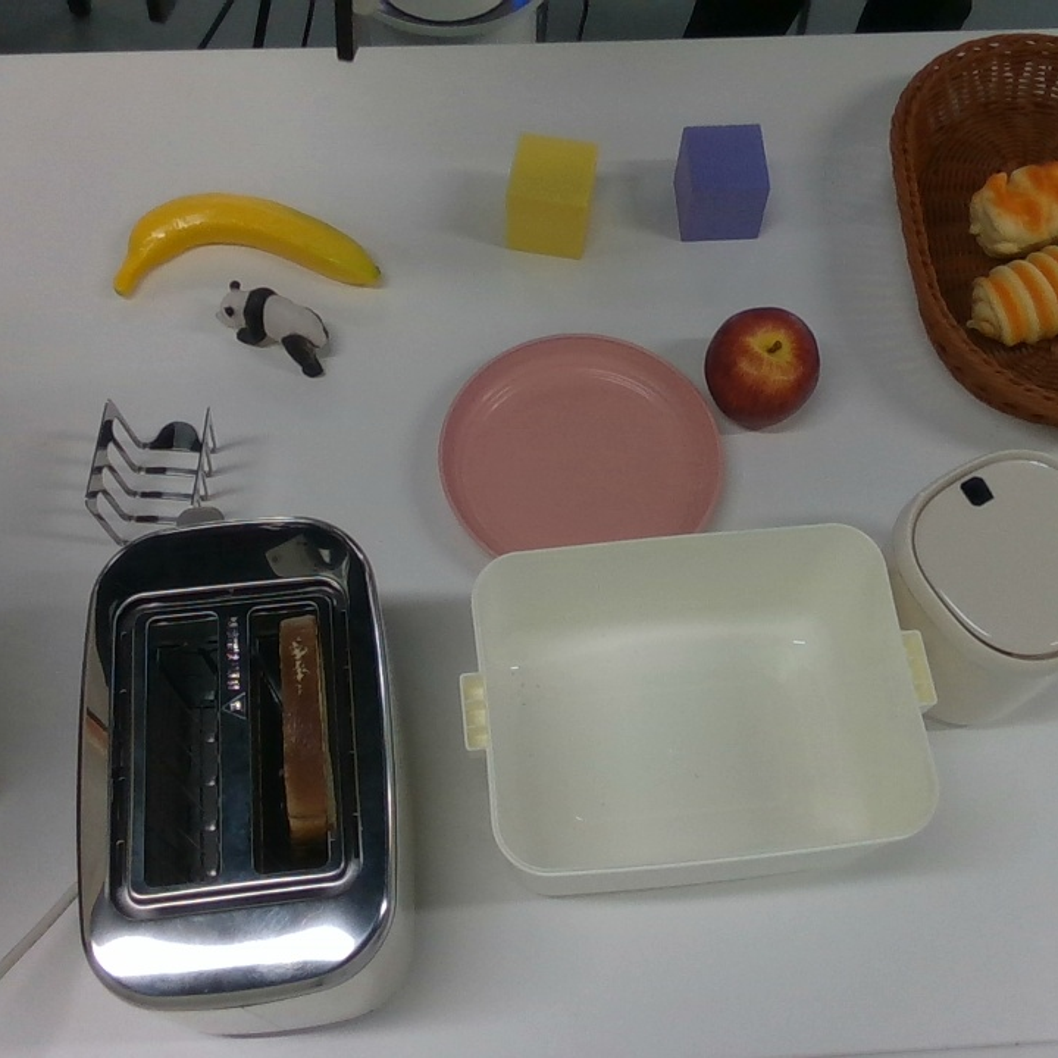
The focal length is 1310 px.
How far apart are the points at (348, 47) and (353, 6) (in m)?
0.02
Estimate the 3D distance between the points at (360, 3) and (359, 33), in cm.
1.7
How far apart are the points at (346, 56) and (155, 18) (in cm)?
9.4
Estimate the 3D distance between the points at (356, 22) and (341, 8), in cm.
1.2
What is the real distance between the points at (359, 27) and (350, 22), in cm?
0.5
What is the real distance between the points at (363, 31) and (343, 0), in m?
0.02
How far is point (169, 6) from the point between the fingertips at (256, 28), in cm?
4.3
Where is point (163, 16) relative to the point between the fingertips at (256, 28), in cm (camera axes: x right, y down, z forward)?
-4.4, -0.4, -0.3
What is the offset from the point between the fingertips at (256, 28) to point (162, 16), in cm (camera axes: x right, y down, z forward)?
-4.4, -0.3, -0.6
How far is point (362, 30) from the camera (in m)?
0.61
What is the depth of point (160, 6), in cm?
62.4
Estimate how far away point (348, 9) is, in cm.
60.7
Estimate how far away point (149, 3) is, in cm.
62.0
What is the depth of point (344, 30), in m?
0.61
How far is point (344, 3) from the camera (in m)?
0.60
